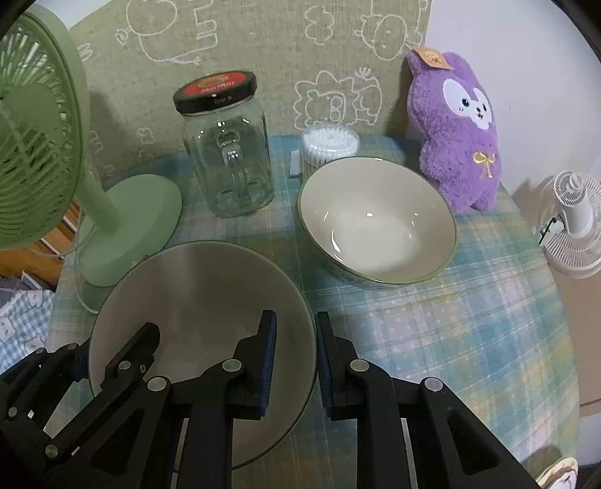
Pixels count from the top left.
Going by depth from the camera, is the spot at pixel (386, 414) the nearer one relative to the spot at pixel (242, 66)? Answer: yep
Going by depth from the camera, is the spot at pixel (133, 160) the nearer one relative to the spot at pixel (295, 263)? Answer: nope
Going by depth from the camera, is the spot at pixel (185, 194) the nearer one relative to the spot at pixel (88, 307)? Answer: nope
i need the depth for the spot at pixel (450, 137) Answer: 21.8 cm
